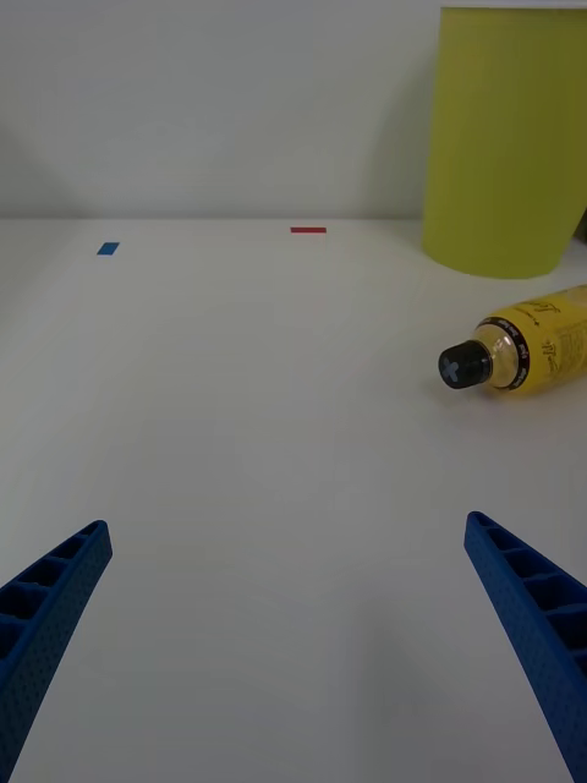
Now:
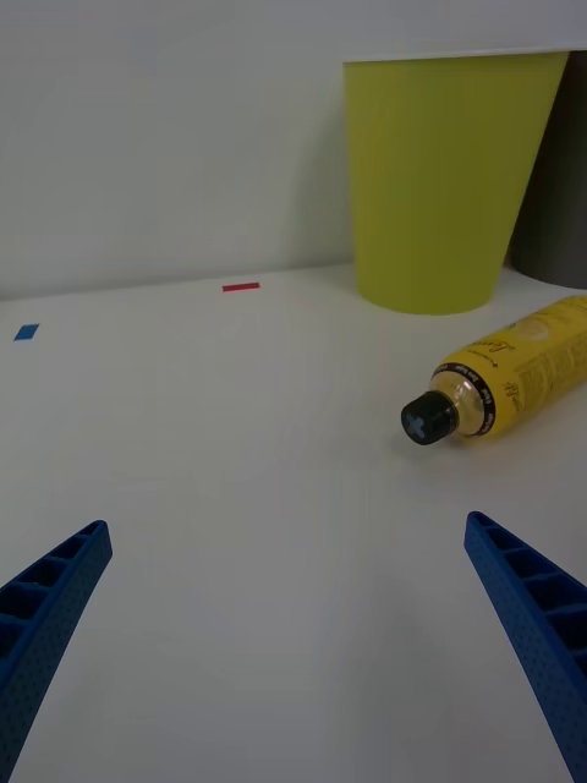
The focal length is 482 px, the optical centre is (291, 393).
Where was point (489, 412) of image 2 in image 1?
[523, 367]
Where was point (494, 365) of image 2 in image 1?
[536, 323]
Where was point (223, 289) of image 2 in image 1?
[290, 230]
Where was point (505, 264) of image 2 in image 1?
[576, 236]
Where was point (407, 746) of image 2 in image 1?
[392, 617]
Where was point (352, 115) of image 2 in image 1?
[441, 65]
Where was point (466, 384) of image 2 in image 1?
[506, 339]
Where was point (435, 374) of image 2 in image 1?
[479, 326]
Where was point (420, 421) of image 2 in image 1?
[455, 365]
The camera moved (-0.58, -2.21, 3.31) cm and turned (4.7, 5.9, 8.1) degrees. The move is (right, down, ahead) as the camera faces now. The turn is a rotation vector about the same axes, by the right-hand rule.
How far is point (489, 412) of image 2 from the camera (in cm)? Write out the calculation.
Match in image 1: (523, 367)
Lens distortion: small
Corrected for the turn = (523, 367) rotated by (-4.7, -5.9, -8.1) degrees = (461, 379)
Shift in y = 379 - 412 = -33 px
Pixels from centre = 379 - 393 = -14 px
Depth = (focal length * move down - pixels from centre * move ahead) / shift = (482 * (-2.21) - (-14) * 3.31) / (-33) = (-1065.22 - (-46.34)) / (-33) = -1018.88 / (-33) = 30.9 cm
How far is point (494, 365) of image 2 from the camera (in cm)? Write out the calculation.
Match in image 1: (536, 323)
Lens distortion: small
Corrected for the turn = (536, 323) rotated by (-4.7, -5.9, -8.1) degrees = (466, 337)
Shift in x = 466 - 494 = -28 px
Pixels from centre = 466 - 291 = 175 px
Depth = (focal length * move right - pixels from centre * move ahead) / shift = (482 * (-0.58) - 175 * 3.31) / (-28) = (-279.56 - 579.25) / (-28) = -858.81 / (-28) = 30.7 cm
